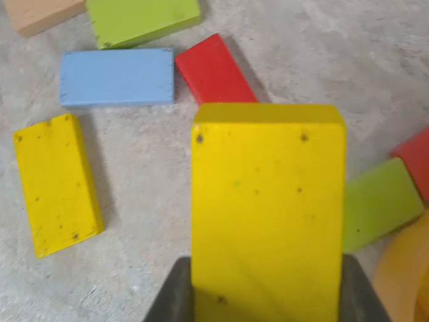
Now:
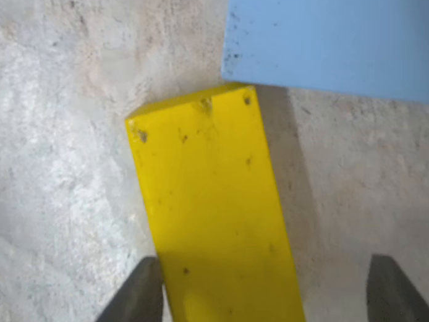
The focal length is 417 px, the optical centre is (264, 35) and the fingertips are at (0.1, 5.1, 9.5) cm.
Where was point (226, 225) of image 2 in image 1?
[56, 176]
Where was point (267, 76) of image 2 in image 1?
[78, 101]
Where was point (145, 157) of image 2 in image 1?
[20, 148]
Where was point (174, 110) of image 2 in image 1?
[34, 126]
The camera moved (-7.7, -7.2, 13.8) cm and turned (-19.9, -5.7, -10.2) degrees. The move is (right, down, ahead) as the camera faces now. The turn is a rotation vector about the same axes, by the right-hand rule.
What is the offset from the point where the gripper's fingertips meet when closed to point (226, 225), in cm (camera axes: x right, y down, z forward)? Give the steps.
Same point in image 1: (56, 176)
Lens distortion: small
With the camera's turn undone = (56, 176) rotated by (19.9, 5.7, 10.2) degrees = (105, -8)
Parallax in y = -8 - 225 = -233 px
Pixels from centre = -8 - 35 = -43 px
Depth = (focal length × move down - pixels from centre × move ahead) / parallax = (417 × (-7.2) - (-43) × 13.8) / (-233) = (-3002.4 - (-593.4)) / (-233) = -2409 / (-233) = 10.3 cm
Right of the camera ≈ -1.0 cm
Down from the camera ≈ 4.4 cm
Offset = (right, down, depth) - fingertips = (-1.0, 4.4, 10.3) - (0.1, 5.1, 9.5) = (-1.1, -0.7, 0.8) cm
Would the fingertips close on that exact spot? maybe
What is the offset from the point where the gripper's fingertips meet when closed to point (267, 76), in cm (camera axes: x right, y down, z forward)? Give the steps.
Same point in image 1: (78, 101)
Lens distortion: small
With the camera's turn undone = (78, 101) rotated by (19.9, 5.7, 10.2) degrees = (127, -74)
Parallax in y = -74 - 76 = -150 px
Pixels from centre = -74 - 35 = -109 px
Depth = (focal length × move down - pixels from centre × move ahead) / parallax = (417 × (-7.2) - (-109) × 13.8) / (-150) = (-3002.4 - (-1504.2)) / (-150) = -1498.2 / (-150) = 10.0 cm
Right of the camera = (x - centre x) × depth / focal length = (267 - 264) × 10.0 / 417 = 0.1 cm
Down from the camera = (y - centre y) × depth / focal length = (76 - 35) × 10.0 / 417 = 1.0 cm
Offset = (right, down, depth) - fingertips = (0.1, 1.0, 10.0) - (0.1, 5.1, 9.5) = (0.0, -4.1, 0.5) cm
Would the fingertips close on that exact spot? no
